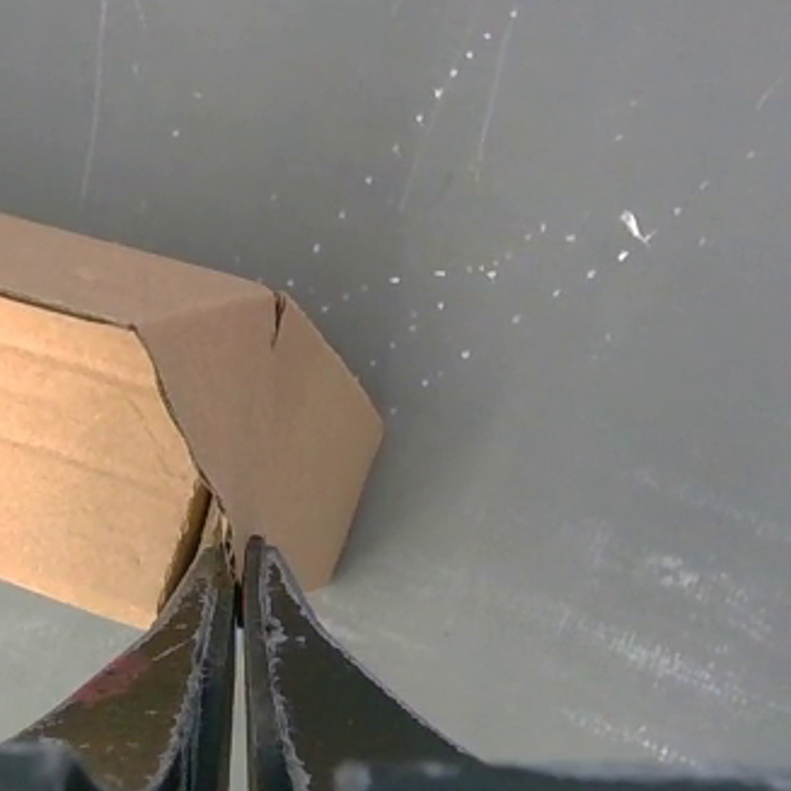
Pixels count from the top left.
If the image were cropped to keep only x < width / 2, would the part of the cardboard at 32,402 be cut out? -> no
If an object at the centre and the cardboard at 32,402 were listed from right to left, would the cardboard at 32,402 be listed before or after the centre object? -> after
